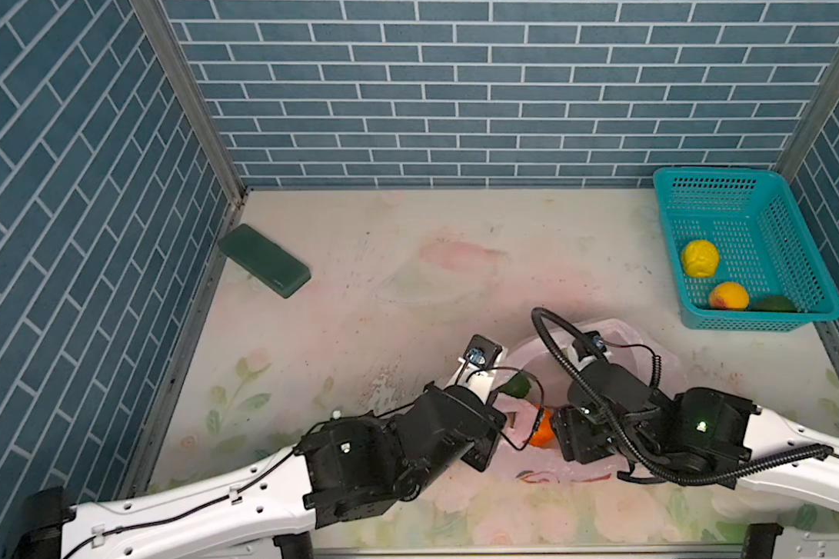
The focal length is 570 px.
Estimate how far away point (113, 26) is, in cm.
88.2
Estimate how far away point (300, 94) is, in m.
1.098
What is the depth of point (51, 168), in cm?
74.5
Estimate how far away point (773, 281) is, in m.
1.083
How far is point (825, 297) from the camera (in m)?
0.958
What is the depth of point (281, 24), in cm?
98.0
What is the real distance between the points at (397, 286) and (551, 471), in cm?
48.7
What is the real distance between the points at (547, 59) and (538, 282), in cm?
41.5
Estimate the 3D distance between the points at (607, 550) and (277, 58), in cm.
97.8
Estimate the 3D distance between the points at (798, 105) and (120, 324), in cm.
127.7
